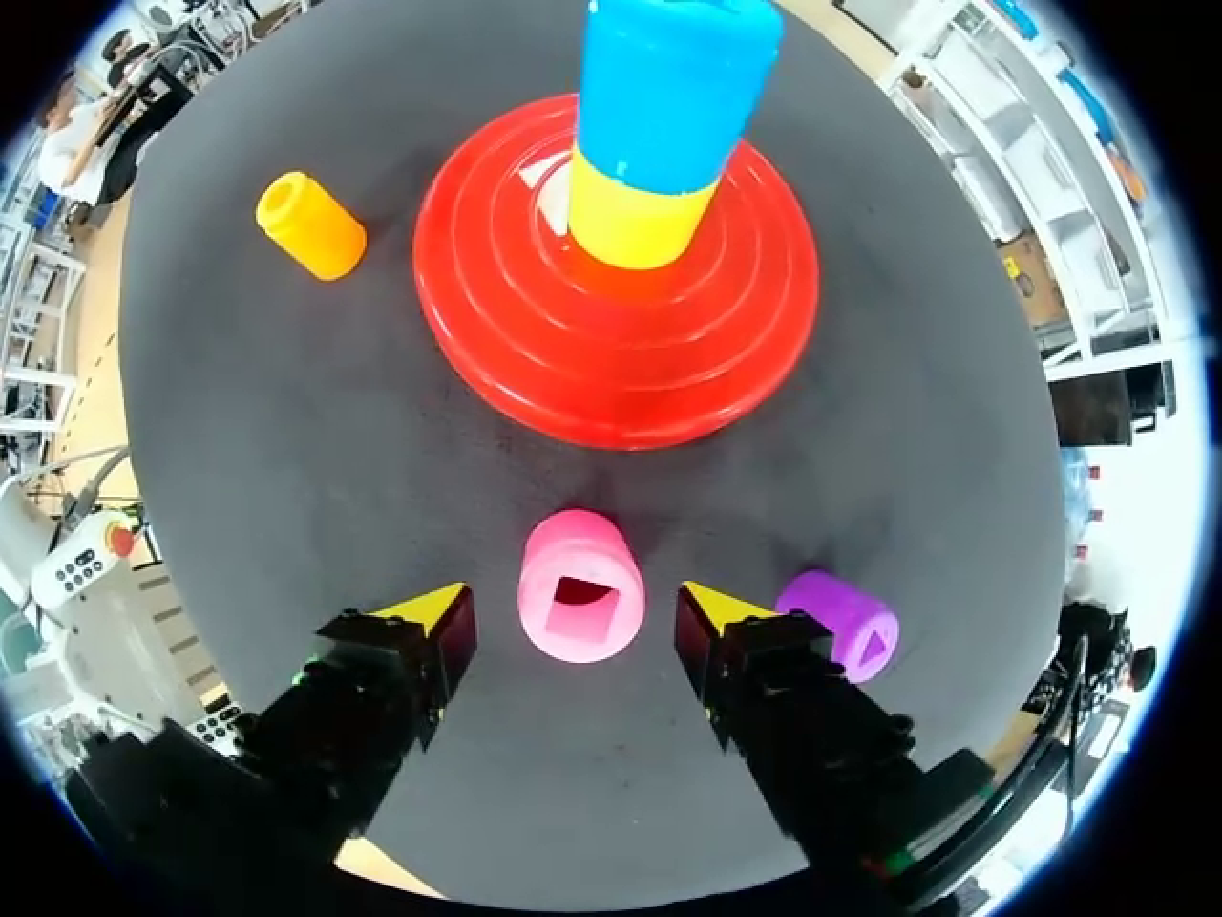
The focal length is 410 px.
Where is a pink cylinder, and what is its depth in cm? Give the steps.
Location: (600, 581)
Edges: (520, 586), (642, 586)
Span in pixels = 642 - 520 = 122 px
Physical span ≈ 3.2 cm
Depth = focal length × physical span / span in pixels = 410 × 3.2 / 122 = 10.8 cm
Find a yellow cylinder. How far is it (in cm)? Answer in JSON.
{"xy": [298, 214], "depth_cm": 10.6}
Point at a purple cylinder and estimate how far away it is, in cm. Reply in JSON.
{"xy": [860, 619], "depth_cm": 10.7}
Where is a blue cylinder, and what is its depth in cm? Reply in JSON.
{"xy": [684, 132], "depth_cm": 6.7}
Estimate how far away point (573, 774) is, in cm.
15.0
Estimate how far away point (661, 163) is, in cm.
7.9
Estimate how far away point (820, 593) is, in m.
0.135
